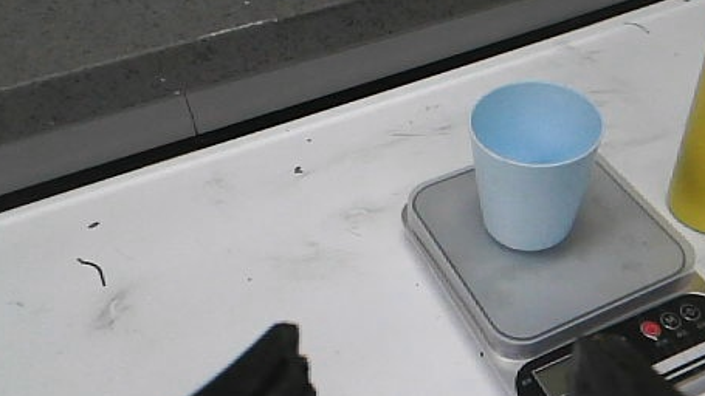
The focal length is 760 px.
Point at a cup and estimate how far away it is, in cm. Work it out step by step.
Position in the image: (535, 130)
Endpoints: (536, 82), (536, 249)
Apparent size = 249 − 82 = 167 px
Real size ≈ 9.9 cm
Depth = focal length × real size ÷ apparent size = 760 × 9.9 ÷ 167 = 45.1 cm
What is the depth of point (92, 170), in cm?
56.8
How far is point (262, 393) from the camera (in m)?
0.094
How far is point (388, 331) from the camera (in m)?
0.467
